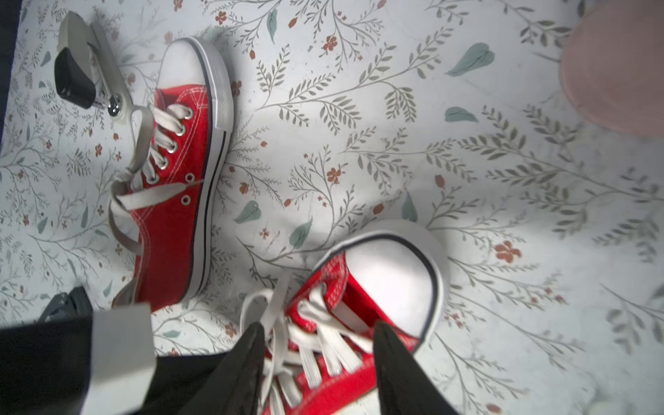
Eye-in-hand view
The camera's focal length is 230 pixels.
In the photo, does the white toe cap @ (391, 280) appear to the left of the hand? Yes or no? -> No.
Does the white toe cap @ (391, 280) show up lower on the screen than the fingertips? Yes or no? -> No.
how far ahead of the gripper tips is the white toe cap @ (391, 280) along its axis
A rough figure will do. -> Around 4 cm.
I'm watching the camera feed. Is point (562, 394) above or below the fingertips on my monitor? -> Below.
